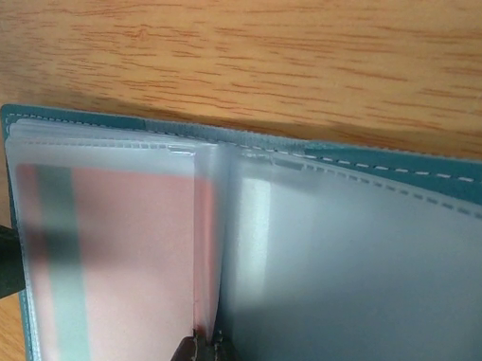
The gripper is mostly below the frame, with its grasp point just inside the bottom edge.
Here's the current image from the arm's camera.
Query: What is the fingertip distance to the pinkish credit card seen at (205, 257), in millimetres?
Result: 29 mm
